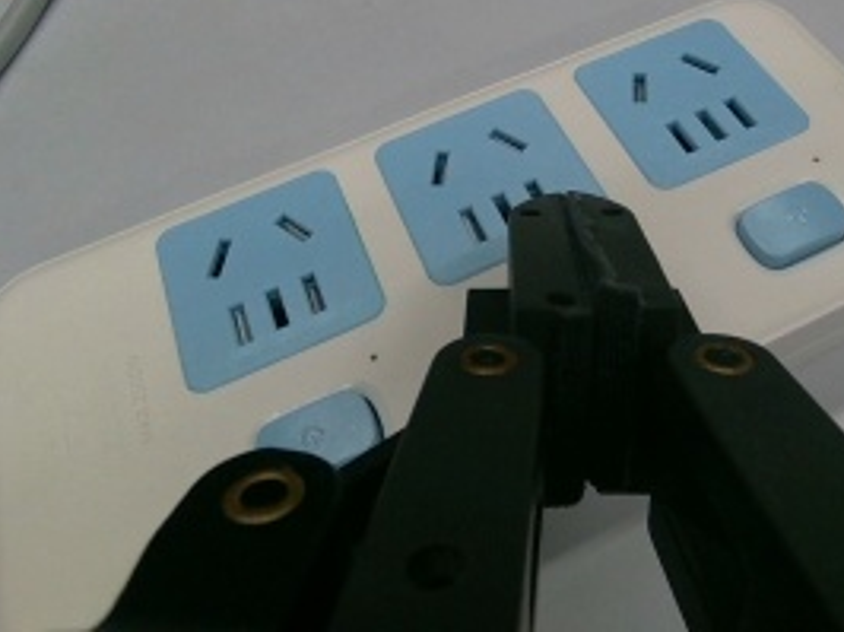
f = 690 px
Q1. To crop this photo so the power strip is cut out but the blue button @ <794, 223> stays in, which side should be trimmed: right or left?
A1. Left

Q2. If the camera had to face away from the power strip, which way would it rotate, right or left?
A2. Right

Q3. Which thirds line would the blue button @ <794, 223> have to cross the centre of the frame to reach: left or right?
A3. Left

